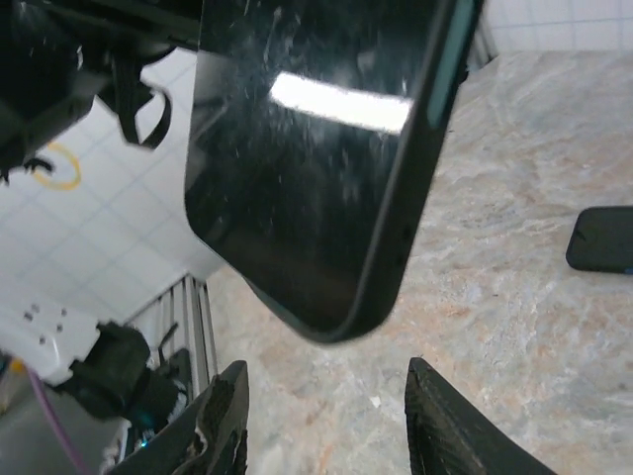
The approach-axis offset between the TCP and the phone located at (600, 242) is 23.3 centimetres.
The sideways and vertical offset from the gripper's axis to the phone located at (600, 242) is 24.1 centimetres to the right and 7.8 centimetres down.
